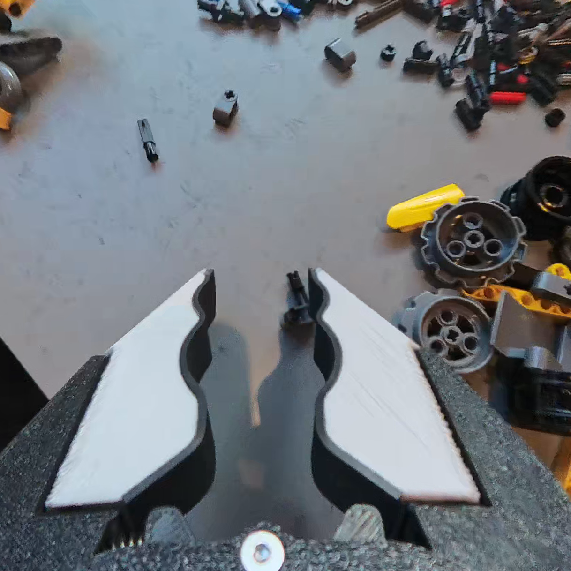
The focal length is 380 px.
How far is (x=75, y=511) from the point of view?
0.06 metres

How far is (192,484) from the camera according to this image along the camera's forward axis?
0.07 meters

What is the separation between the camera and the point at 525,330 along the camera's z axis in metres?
0.16

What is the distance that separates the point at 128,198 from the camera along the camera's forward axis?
171mm

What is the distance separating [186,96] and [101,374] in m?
0.15

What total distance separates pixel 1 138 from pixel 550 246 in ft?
0.84

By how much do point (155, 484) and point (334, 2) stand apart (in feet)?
0.78

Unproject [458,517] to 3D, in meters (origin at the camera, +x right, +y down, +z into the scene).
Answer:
(0.027, 0.037, 0.059)

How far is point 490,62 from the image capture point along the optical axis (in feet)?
0.68

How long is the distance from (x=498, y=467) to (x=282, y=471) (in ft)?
0.30

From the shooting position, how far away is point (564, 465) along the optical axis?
146 millimetres

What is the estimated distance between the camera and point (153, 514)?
0.182 ft

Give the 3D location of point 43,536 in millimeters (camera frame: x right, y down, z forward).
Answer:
(-37, 38, 52)

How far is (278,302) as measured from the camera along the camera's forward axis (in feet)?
0.53

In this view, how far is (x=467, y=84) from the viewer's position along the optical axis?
20.4 centimetres

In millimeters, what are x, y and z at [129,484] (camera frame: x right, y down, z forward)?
(-27, 34, 60)
